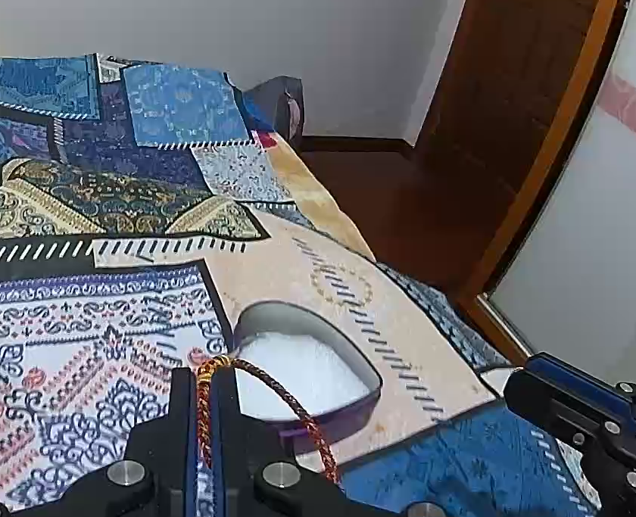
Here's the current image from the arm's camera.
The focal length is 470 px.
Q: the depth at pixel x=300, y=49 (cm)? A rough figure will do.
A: About 169 centimetres.
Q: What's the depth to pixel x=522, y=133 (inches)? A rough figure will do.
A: About 71 inches.
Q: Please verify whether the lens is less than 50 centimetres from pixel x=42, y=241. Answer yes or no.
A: Yes.
